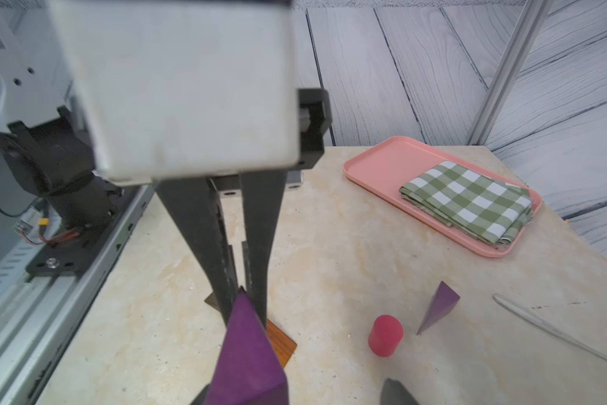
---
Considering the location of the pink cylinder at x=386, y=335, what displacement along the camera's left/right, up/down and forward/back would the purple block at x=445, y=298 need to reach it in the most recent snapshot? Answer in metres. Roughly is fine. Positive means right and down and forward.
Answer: (-0.08, 0.03, -0.03)
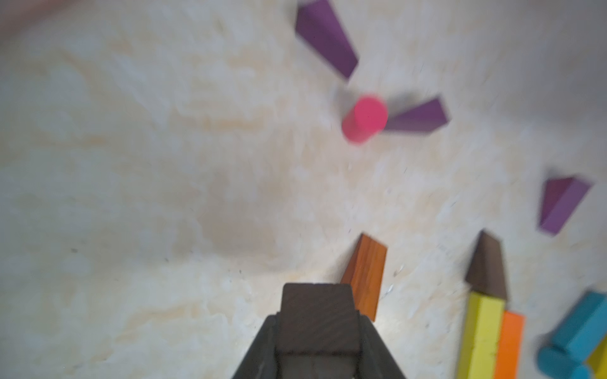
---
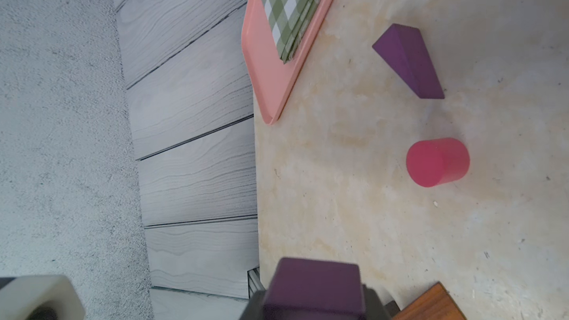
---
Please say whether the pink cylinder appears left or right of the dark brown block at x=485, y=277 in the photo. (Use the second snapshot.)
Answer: left
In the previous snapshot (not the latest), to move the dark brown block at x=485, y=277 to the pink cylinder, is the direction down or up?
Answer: up
